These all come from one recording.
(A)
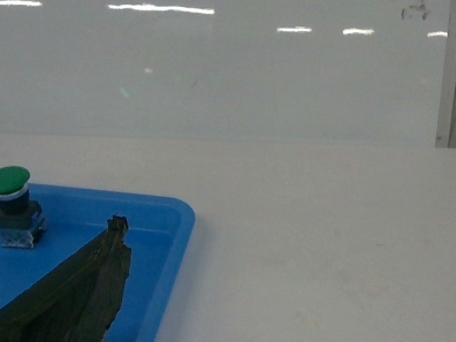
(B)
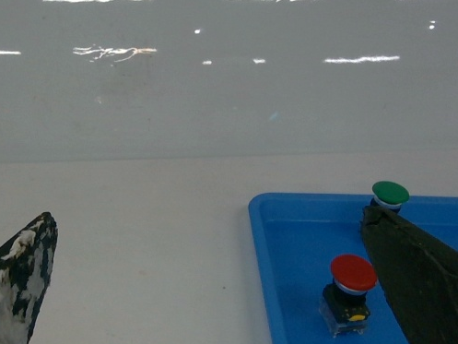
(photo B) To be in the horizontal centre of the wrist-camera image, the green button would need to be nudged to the left.
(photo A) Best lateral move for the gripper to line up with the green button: left.
